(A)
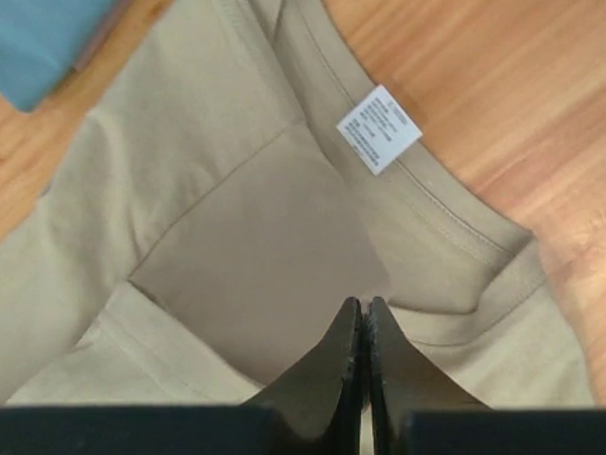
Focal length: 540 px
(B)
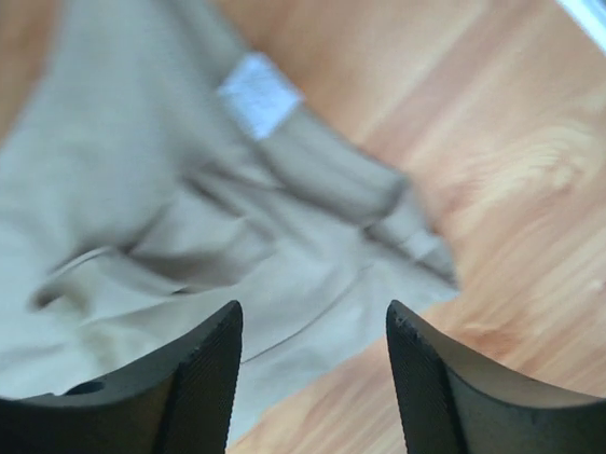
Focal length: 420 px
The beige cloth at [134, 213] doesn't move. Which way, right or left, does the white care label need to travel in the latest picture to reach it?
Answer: left
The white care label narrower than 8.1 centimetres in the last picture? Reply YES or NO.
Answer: YES
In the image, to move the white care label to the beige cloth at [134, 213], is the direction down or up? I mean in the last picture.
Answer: down
